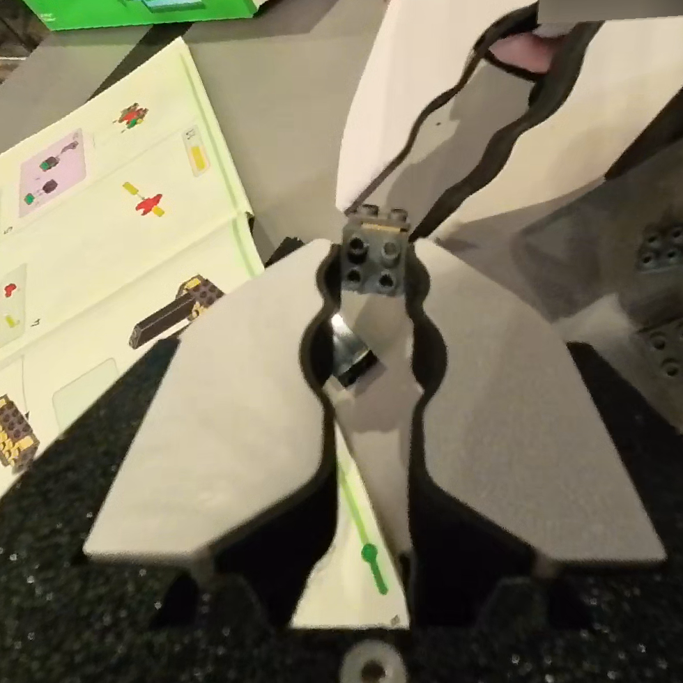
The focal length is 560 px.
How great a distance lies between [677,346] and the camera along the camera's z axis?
0.16 m

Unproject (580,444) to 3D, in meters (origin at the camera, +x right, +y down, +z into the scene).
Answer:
(0.033, 0.013, 0.077)

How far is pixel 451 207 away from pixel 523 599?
107 mm

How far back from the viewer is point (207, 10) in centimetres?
36.5

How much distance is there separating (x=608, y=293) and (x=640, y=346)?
0.066ft

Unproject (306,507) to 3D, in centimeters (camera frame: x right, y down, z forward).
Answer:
(-0.4, 2.0, 7.3)

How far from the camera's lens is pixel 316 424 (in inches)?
3.22

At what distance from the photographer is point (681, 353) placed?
159 millimetres

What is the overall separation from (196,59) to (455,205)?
0.942 ft

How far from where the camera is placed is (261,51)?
0.33 m

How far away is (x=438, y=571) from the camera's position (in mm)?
79

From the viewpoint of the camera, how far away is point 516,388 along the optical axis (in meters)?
0.09

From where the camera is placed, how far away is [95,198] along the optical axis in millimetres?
318

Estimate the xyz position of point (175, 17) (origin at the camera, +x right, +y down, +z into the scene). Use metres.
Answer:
(-0.118, -0.235, 0.386)

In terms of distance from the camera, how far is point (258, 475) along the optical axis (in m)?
0.07
